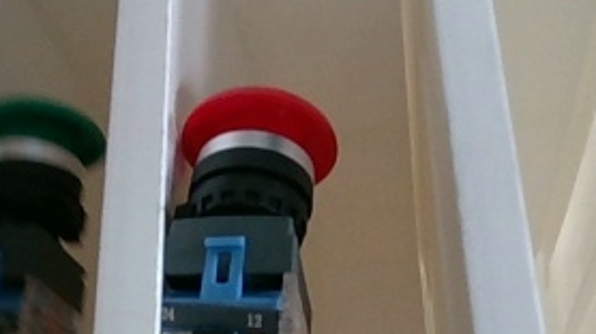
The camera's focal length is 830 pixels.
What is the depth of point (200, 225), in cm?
17.1
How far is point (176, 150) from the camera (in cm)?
18.5
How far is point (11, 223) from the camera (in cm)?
21.4
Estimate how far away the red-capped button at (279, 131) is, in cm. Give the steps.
Physical size ≈ 3.3 cm
Opposite edges: (189, 120), (336, 139)
Apparent size = √((336 − 189)² + (139 − 120)²) = 148 px
Distance from the camera = focal length × physical size ÷ apparent size = 830 × 3.3 ÷ 148 = 18.5 cm
